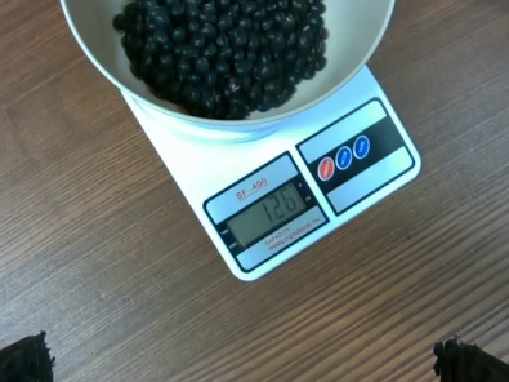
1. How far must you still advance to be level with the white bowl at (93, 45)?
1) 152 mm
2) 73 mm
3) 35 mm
1)
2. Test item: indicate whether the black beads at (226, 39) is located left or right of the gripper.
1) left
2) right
1)
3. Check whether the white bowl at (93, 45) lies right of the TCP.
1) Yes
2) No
2)
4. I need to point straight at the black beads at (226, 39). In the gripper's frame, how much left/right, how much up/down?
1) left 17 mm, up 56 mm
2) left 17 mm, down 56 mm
1)
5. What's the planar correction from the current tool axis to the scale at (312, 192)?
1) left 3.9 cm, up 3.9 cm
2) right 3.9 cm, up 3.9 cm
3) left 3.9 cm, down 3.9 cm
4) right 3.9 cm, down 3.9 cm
4)
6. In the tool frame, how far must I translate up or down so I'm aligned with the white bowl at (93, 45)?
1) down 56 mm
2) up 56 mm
2)
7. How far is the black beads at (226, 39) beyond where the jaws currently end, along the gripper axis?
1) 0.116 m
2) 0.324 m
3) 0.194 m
3)
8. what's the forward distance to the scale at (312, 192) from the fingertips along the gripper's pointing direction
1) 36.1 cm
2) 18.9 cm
2)
